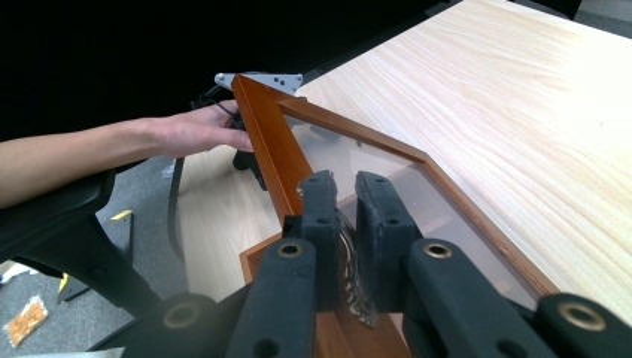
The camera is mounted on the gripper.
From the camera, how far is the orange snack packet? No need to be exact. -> 54 inches
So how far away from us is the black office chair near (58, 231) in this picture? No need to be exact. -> 15 inches
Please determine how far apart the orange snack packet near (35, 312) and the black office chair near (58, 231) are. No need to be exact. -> 56 inches
